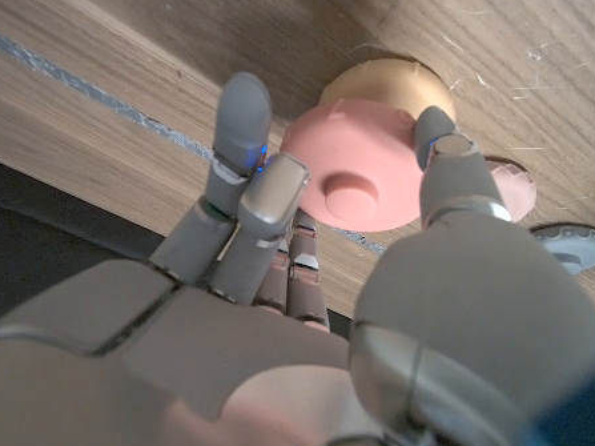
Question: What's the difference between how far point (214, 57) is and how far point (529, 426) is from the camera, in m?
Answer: 0.161 m

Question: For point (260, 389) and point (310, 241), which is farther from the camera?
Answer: point (310, 241)

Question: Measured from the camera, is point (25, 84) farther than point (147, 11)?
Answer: yes

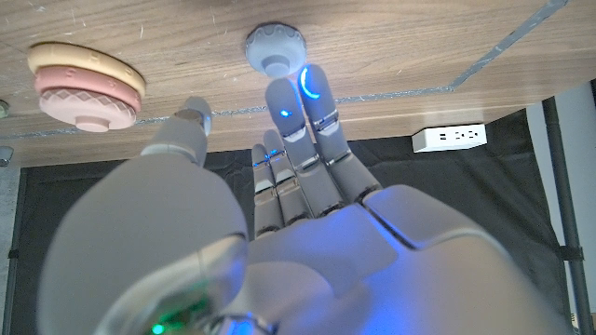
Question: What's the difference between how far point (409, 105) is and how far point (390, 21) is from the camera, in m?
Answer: 0.182 m

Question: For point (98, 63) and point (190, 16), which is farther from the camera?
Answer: point (98, 63)

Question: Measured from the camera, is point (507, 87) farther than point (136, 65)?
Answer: yes

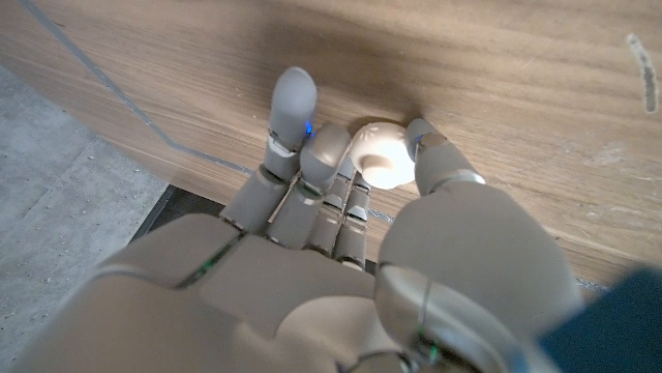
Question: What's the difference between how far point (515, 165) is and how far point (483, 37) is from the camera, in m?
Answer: 0.038 m

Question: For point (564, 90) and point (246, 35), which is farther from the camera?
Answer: point (246, 35)

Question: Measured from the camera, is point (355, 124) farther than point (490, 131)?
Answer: yes

